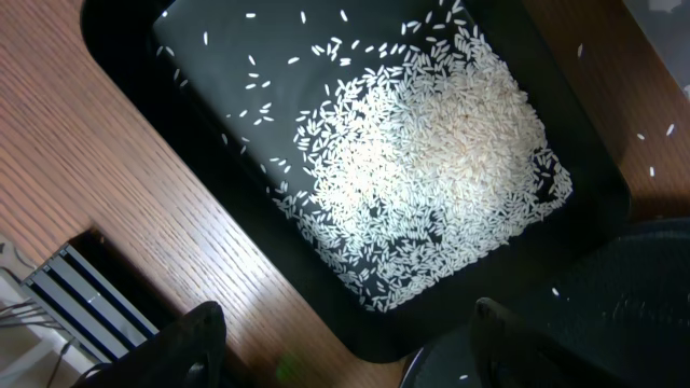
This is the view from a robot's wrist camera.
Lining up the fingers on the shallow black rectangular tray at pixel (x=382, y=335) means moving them 2.6 centimeters to the right and 12.5 centimeters down.
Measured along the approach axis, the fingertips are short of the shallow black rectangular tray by 10.7 centimeters.
